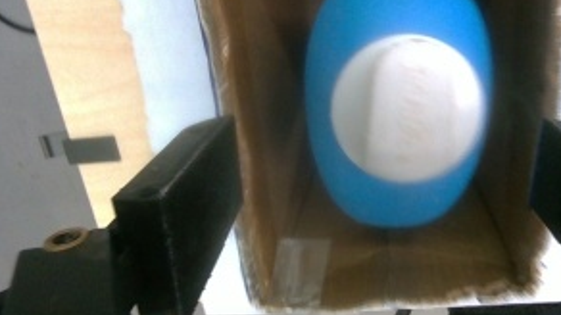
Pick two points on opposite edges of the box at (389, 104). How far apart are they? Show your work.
Real size ~ 9.0 cm
Edges: (223, 104), (556, 104)
Size in the image = 556 - 223 = 333 px
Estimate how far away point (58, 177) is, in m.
1.068
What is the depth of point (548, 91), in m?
0.115
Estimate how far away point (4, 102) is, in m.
1.018
